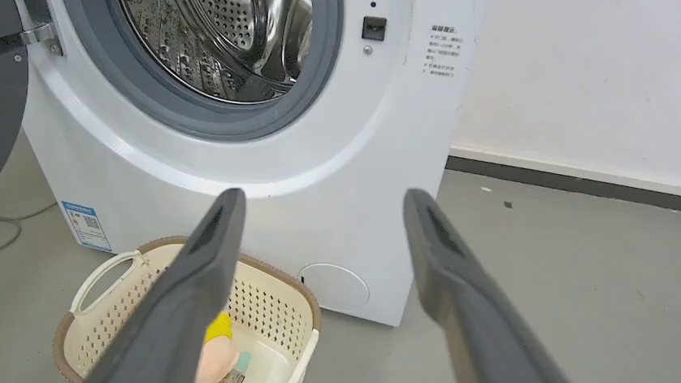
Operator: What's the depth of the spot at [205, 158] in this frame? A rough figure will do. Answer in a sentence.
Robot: The range from the camera to the spot at [205, 158] is 543 mm.
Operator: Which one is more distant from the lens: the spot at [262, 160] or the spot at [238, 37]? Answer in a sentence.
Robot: In terms of distance to the camera, between the spot at [262, 160] and the spot at [238, 37] the larger belongs to the spot at [238, 37].
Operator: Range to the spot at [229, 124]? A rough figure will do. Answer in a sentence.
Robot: In camera coordinates, the spot at [229, 124] has a depth of 503 mm.
